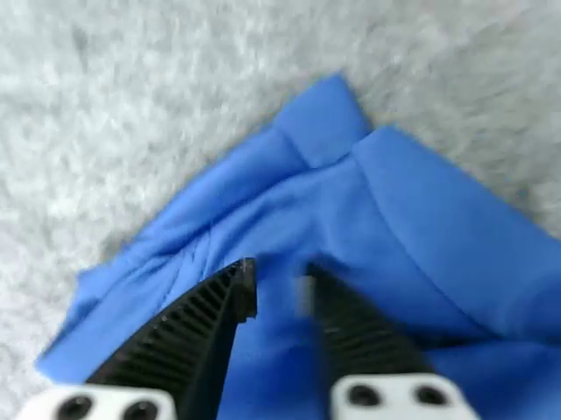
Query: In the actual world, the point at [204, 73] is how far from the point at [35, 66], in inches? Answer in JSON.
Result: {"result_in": 2}
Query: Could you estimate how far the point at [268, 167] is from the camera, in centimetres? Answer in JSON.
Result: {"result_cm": 13}
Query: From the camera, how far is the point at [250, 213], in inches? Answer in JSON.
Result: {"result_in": 5}
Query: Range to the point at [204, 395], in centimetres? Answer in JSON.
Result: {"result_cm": 9}
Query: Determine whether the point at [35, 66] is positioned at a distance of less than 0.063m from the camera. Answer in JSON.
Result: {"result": false}
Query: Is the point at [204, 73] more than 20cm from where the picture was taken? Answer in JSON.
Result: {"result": false}
